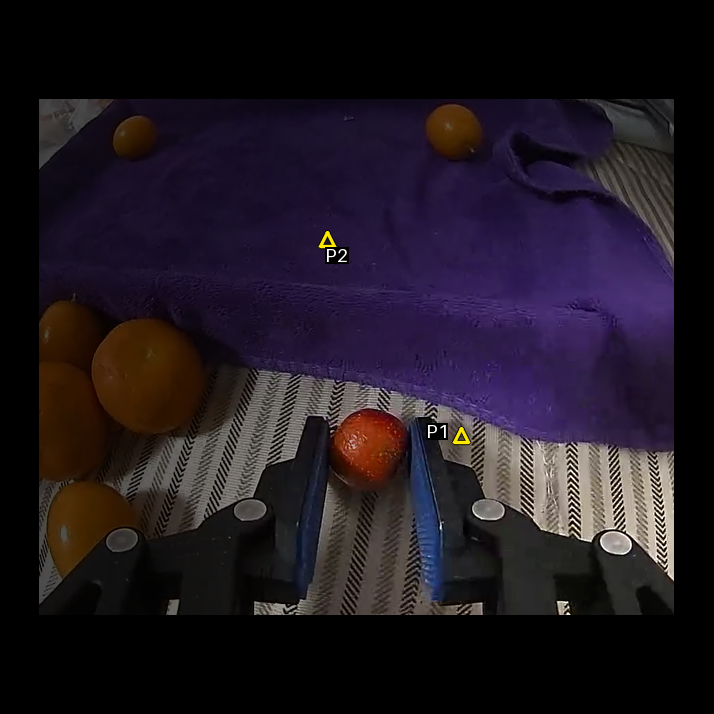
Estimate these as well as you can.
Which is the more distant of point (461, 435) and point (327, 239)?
Farther: point (327, 239)
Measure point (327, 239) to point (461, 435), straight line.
About 4.0 inches, straight-line.
